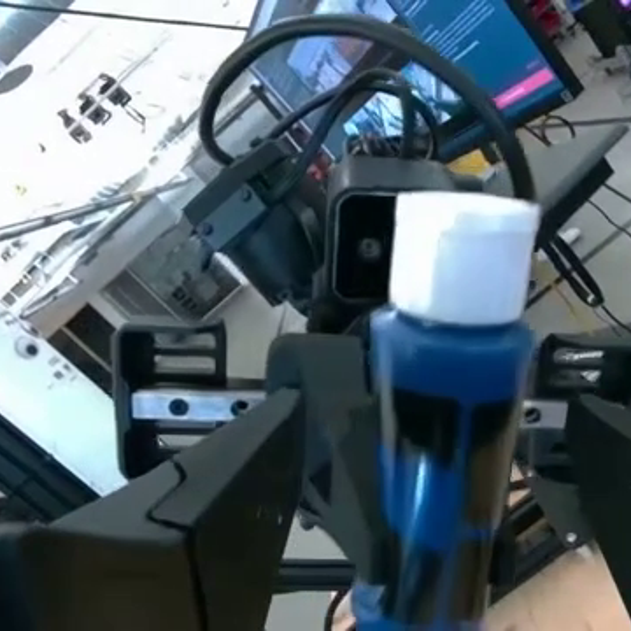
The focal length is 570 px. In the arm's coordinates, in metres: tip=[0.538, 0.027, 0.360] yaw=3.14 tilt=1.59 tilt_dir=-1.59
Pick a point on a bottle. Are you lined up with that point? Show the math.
Bottle: pixel (449, 404)
Going straight down, the gripper lands at: (438, 414)
Offset right in the picture ~ 0.004 m
Offset up in the picture ~ -0.007 m
Picture right, in the arm's axes = (cos(yaw), sin(yaw)) = (cos(3.14), sin(3.14)) = (-1.000, 0.002)
Picture up, in the arm's axes = (-sin(yaw), cos(yaw)) = (-0.002, -1.000)
Move = offset right * picture right + offset up * picture up = 0.004 * (-1.000, 0.002) + (-0.007) * (-0.002, -1.000) = (-0.004, 0.007) m
New position = tip + move = (0.538, 0.027) + (-0.004, 0.007) = (0.534, 0.034) m
Length of the move = sqrt((-0.004)**2 + 0.007**2) = 0.008 m
Lined up (within 0.02 m)? 0.008 < 0.02, so yes
